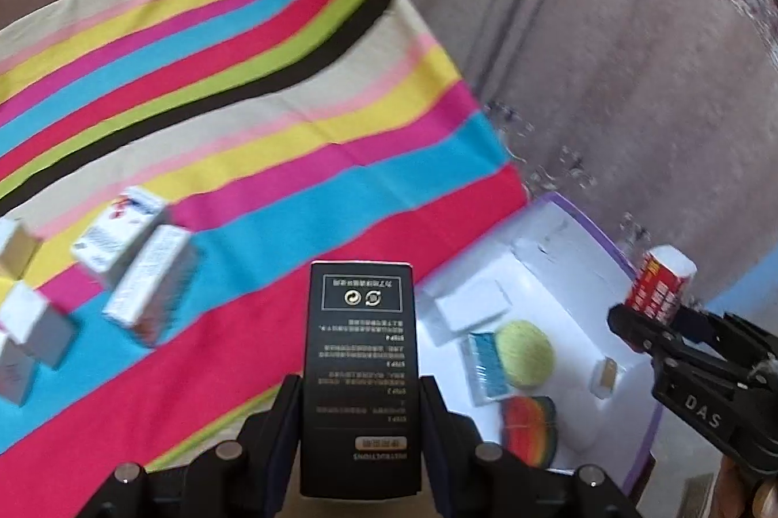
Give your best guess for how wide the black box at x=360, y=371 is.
3.7 cm
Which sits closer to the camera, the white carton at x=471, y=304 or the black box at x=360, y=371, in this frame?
The black box
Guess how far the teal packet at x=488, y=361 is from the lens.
32.8 cm
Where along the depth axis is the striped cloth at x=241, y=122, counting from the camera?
32.5 cm
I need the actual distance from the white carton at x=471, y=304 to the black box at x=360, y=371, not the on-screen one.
25.4 cm
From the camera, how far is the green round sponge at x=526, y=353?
35.1 cm
